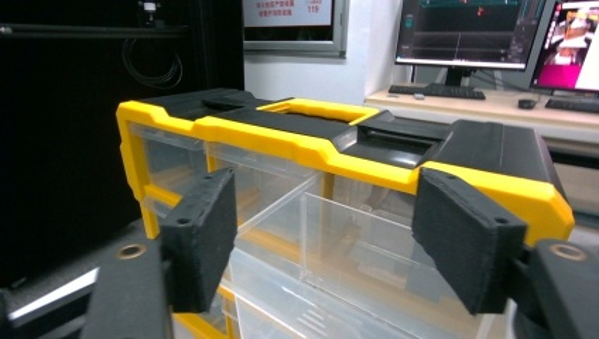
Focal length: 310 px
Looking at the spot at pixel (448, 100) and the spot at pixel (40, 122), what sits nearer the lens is the spot at pixel (40, 122).
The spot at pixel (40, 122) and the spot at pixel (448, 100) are 1645 millimetres apart.
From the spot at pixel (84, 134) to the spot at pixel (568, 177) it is 1902 millimetres.
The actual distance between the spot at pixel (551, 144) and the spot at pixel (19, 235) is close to 2004 millimetres.
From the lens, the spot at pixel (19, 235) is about 1163 millimetres away.
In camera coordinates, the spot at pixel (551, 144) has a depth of 1091 millimetres.
